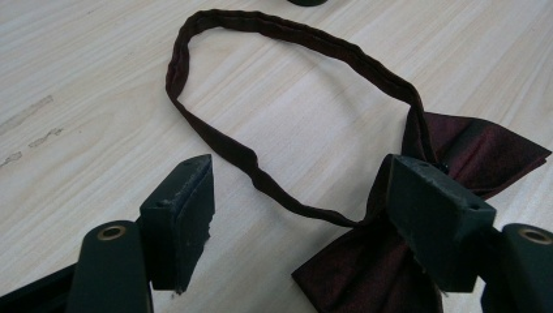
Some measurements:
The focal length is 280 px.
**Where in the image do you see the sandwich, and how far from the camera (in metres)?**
I can't answer that: there isn't a sandwich in the photo.

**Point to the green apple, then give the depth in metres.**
I can't spot any green apple.

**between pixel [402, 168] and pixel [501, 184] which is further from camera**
Pixel [501, 184], by depth.

